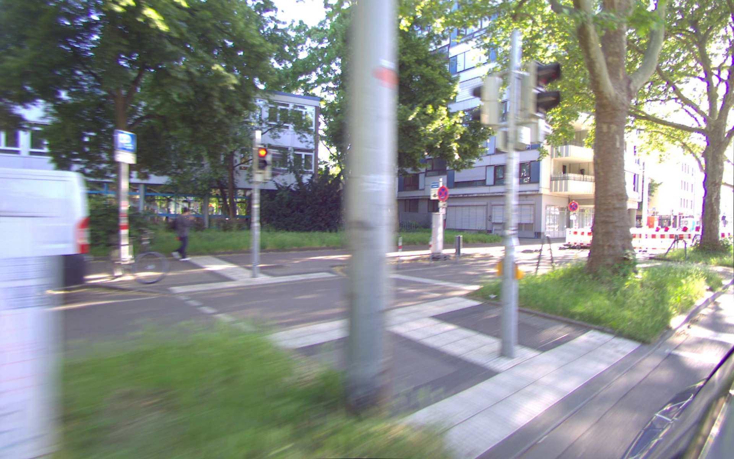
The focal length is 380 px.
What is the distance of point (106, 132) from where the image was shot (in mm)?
14877

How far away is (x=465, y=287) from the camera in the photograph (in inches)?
318

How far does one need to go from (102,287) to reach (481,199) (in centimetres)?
3231

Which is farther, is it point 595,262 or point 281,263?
point 281,263

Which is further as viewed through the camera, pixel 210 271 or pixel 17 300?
pixel 210 271

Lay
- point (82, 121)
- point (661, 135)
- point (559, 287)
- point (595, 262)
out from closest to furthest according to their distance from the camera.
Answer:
point (559, 287) → point (595, 262) → point (82, 121) → point (661, 135)

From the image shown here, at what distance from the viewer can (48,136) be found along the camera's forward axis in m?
13.7

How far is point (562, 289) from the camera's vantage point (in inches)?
269

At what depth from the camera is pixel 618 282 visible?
7026 millimetres

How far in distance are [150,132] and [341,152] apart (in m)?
9.43

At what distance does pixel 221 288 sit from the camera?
792 cm

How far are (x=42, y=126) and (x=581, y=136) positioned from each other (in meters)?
37.4

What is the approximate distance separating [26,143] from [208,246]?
22471mm

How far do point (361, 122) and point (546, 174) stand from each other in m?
32.2

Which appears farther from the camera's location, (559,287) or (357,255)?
(357,255)

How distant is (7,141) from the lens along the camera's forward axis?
2832 cm

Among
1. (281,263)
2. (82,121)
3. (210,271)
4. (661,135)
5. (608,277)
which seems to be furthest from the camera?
(661,135)

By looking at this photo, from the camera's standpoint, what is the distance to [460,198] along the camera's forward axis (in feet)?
122

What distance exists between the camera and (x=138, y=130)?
611 inches

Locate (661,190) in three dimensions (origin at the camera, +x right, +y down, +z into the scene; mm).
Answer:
(45476, -5064, 57614)

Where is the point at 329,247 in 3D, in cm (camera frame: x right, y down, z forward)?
(-141, 92, 1647)

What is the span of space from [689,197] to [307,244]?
2802 inches

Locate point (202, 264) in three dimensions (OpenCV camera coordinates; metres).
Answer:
(-4.64, 1.10, 11.01)
